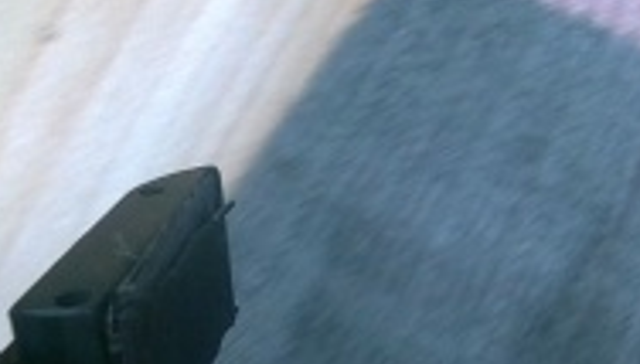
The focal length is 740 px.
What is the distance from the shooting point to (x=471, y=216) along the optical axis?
0.144 metres

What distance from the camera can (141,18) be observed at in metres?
0.165

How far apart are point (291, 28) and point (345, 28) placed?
12 millimetres

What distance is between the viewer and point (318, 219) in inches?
5.63

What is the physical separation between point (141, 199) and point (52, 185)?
0.198ft

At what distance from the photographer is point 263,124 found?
155 millimetres

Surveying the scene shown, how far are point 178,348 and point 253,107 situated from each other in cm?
7.7

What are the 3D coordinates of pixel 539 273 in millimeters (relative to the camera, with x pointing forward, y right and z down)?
(140, 43, 18)

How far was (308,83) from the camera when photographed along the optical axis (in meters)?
0.157

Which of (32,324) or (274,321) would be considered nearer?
(32,324)

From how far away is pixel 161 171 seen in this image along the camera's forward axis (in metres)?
0.152

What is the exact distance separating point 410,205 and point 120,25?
0.237 ft

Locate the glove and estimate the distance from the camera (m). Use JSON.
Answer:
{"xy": [556, 263], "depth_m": 0.140}

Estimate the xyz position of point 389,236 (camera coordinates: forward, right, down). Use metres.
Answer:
(0.143, 0.014, 0.011)

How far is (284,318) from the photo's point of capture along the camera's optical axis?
0.136 m

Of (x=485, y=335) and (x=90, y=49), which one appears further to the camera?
(x=90, y=49)

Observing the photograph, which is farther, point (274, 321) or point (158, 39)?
point (158, 39)

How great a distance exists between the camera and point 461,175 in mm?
146
